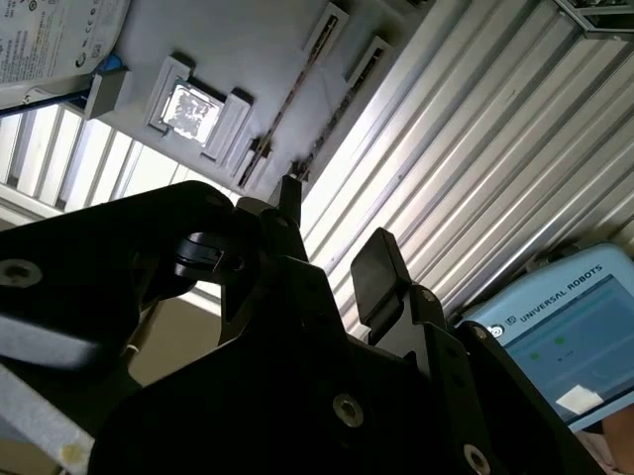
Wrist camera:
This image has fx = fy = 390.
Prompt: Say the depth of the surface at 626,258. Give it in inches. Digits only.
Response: 12.9

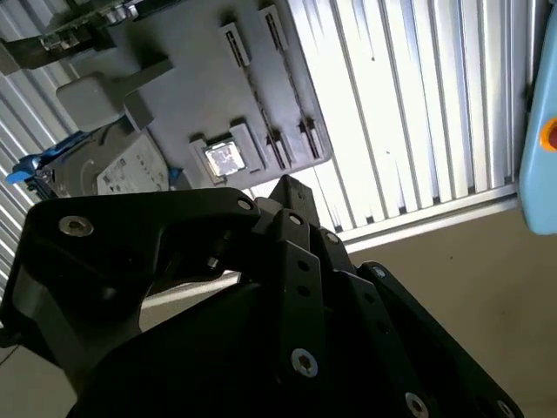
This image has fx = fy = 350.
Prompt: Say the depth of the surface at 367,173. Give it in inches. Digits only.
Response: 15.2

